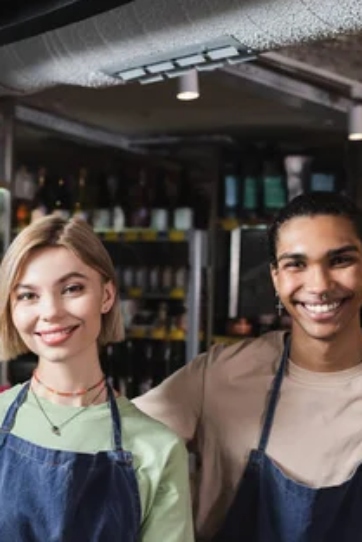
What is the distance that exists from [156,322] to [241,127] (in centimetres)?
117

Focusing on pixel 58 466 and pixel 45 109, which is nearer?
pixel 58 466

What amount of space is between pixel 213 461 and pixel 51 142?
3859 millimetres

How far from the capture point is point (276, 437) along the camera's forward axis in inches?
69.1

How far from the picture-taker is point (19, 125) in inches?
183

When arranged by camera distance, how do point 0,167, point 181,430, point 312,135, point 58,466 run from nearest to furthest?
1. point 58,466
2. point 181,430
3. point 0,167
4. point 312,135

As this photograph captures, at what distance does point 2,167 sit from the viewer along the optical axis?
13.6ft

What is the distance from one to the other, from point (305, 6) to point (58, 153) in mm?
4084

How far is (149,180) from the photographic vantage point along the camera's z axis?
540 centimetres

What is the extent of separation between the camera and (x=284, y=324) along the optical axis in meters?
3.90

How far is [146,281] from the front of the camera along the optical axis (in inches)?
203

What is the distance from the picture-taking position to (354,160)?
4190 mm

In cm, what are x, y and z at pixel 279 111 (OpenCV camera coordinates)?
(49, -79, 472)

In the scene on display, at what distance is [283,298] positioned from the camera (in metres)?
1.75

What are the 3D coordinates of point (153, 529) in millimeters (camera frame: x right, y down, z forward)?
(-47, 439, 1546)

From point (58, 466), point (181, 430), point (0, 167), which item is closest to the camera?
point (58, 466)

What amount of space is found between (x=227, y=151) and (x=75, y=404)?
300 cm

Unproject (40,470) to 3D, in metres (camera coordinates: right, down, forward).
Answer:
(-0.24, 0.34, 1.53)

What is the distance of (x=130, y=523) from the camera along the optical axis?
1.53m

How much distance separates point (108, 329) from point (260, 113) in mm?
3289

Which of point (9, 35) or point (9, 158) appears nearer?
point (9, 35)

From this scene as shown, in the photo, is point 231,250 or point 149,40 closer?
point 149,40

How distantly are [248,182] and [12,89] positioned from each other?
201 centimetres
